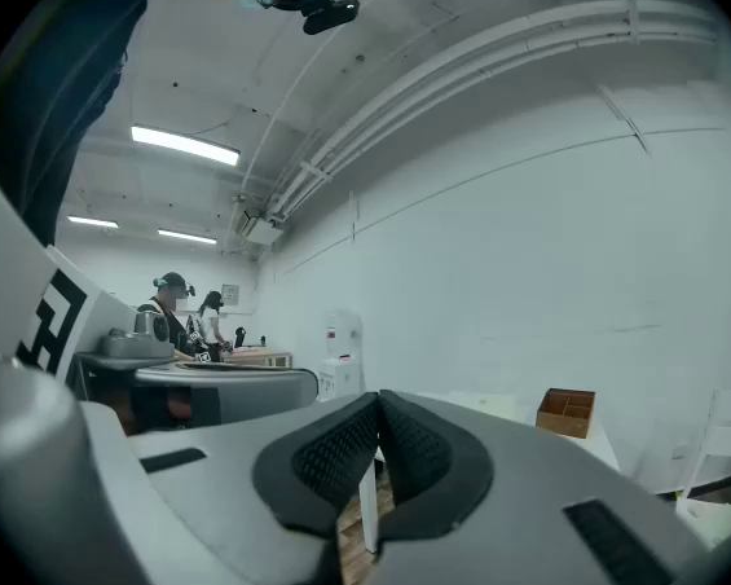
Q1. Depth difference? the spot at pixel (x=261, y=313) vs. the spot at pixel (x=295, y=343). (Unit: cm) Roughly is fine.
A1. Approximately 167 cm

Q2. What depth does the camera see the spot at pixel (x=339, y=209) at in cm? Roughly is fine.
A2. Approximately 236 cm

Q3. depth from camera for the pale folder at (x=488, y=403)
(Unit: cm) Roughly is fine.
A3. Approximately 68 cm

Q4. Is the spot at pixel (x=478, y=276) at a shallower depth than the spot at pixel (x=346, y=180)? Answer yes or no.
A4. Yes

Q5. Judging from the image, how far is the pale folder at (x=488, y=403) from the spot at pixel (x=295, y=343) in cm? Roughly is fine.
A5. Approximately 282 cm

